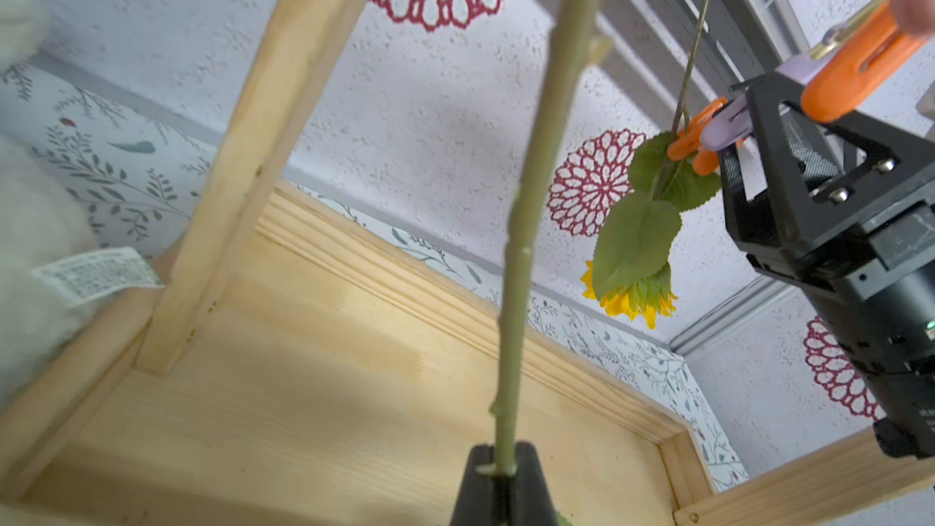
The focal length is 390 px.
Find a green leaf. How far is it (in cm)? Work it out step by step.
Location: (639, 231)
Edges: (617, 286), (651, 200)
Apparent size = √((651 - 617)² + (286 - 200)²) = 92 px
True size ≈ 7.0 cm
Depth = focal length · true size / apparent size = 390 · 7.0 / 92 = 29.7 cm
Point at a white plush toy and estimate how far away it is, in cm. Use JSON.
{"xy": [51, 217], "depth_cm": 15.3}
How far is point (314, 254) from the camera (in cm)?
32.9
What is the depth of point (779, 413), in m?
0.72
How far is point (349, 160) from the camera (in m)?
0.44
